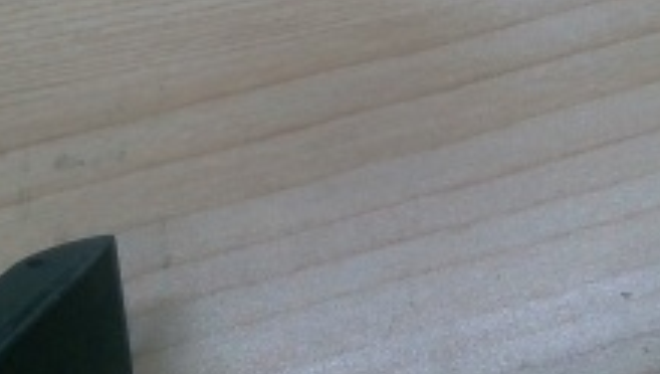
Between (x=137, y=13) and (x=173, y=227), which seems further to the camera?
(x=137, y=13)

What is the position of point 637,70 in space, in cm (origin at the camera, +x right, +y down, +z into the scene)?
(5.8, -2.2, 12.1)

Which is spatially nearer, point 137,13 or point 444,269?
point 444,269

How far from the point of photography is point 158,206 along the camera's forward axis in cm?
11.2

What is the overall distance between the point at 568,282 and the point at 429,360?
0.026 metres

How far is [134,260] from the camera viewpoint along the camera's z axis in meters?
0.108

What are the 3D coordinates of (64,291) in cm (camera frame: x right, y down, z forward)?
(-2.9, 1.2, 7.4)

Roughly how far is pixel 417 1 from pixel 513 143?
3.7 cm

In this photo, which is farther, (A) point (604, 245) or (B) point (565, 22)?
(B) point (565, 22)

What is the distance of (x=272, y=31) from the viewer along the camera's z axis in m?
0.130

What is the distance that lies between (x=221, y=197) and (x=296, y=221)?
0.54 inches

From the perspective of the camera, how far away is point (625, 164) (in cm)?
11.2

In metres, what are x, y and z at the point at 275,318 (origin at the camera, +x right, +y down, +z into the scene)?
(-0.008, 0.021, 0.102)

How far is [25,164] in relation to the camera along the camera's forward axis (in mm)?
118

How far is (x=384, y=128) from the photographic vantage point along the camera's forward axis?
118 millimetres

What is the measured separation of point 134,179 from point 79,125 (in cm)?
1.6

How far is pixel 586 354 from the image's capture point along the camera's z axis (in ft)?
0.315

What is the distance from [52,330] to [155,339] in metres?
0.031

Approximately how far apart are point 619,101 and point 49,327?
0.330ft

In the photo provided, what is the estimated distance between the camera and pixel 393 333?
99 mm

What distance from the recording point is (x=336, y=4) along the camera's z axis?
5.21 inches
